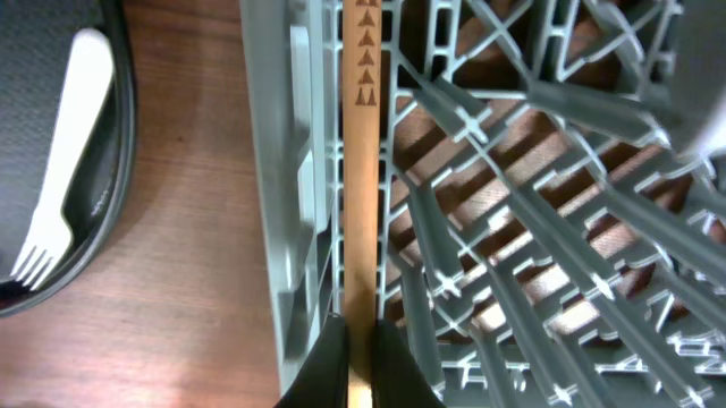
Relative to my fingers, the shallow black tray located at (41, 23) is on my left.
The cream fork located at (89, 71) is positioned to the gripper's left.
To be level with the shallow black tray, the gripper must still advance 12 cm.
Measured in the wrist cam image, the shallow black tray's vertical distance from the end effector's aim line is 8 cm up.
The cream fork lies ahead of the gripper tips, along the gripper axis, by 11 cm.
